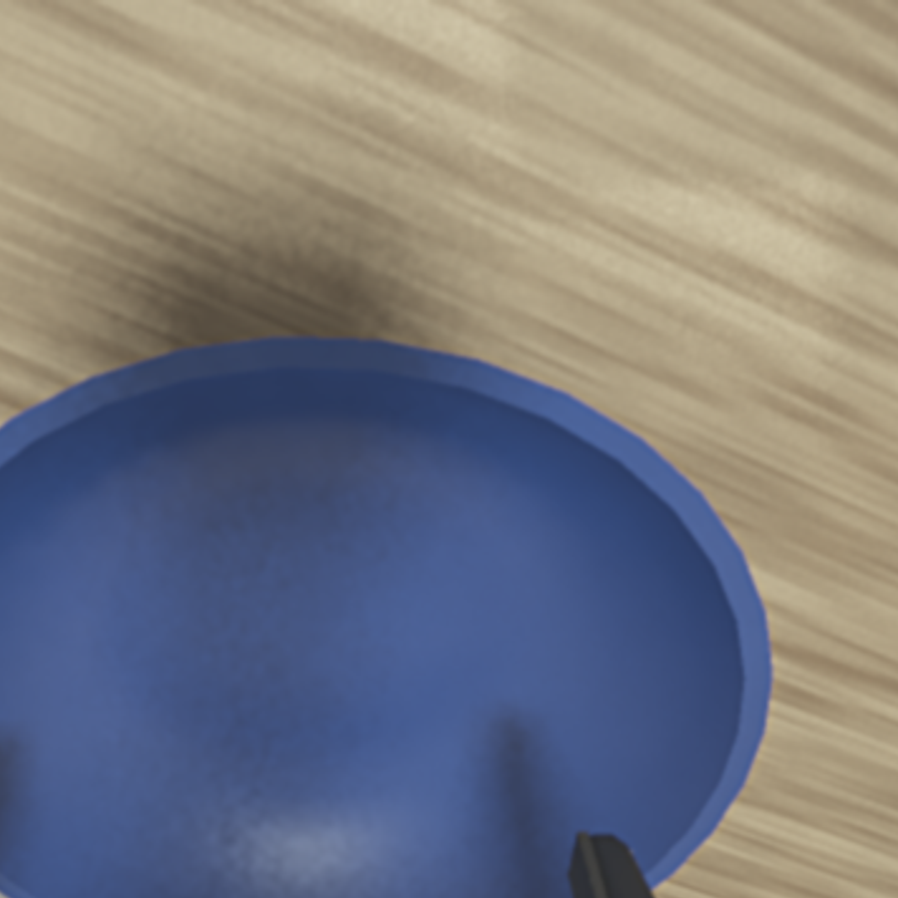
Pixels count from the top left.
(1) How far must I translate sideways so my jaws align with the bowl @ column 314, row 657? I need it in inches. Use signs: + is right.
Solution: 0.2
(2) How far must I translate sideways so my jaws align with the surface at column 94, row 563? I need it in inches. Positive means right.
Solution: -0.9
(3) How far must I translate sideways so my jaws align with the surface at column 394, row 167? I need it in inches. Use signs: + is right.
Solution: 0.5
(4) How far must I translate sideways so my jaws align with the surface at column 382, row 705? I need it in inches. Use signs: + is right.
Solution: 0.6
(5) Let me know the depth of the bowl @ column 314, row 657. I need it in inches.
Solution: 5.2
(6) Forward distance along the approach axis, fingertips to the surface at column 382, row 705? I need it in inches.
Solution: 1.4
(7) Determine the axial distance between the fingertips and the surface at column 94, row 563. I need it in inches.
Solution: 1.4
